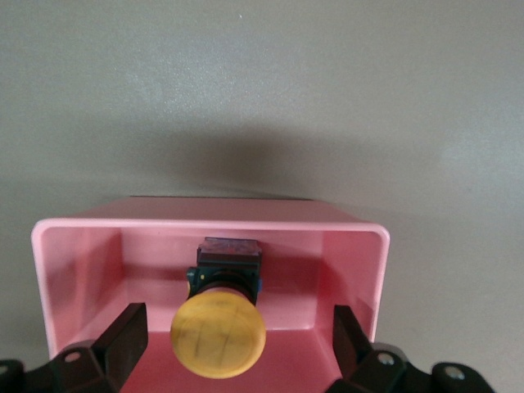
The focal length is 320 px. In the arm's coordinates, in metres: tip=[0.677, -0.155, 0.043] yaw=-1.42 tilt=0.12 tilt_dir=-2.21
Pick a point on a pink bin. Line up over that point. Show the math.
Pink bin: at (120, 253)
Where the gripper would land: (243, 313)
Error right in the picture ≈ -0.073 m
Error up in the picture ≈ 0.021 m
Picture right, in the arm's axes = (cos(yaw), sin(yaw)) = (cos(-1.42), sin(-1.42)) = (0.150, -0.989)
Picture up, in the arm's axes = (-sin(yaw), cos(yaw)) = (0.989, 0.150)
Move = error right × picture right + error up × picture up = -0.073 × (0.150, -0.989) + 0.021 × (0.989, 0.150) = (0.010, 0.075) m
Target = tip + move = (0.677, -0.155) + (0.010, 0.075) = (0.687, -0.080) m
Length of the move = √(0.010² + 0.075²) = 0.076 m
Lined up before the move (within 0.02 m)? 0.076 ≥ 0.02, so no
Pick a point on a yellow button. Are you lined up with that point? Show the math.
Yellow button: at (217, 327)
Where the gripper would land: (243, 313)
Error right in the picture ≈ -0.010 m
Error up in the picture ≈ 0.018 m (measured parallel to the ground, though from here the point appears below the landing spot)
Picture right, in the arm's axes = (cos(yaw), sin(yaw)) = (cos(-1.42), sin(-1.42)) = (0.150, -0.989)
Picture up, in the arm's axes = (-sin(yaw), cos(yaw)) = (0.989, 0.150)
Move = error right × picture right + error up × picture up = -0.010 × (0.150, -0.989) + 0.018 × (0.989, 0.150) = (0.016, 0.013) m
Target = tip + move = (0.677, -0.155) + (0.016, 0.013) = (0.693, -0.142) m
Length of the move = √(0.016² + 0.013²) = 0.021 m
Lined up (within 0.02 m)? 0.021 ≥ 0.02, so no
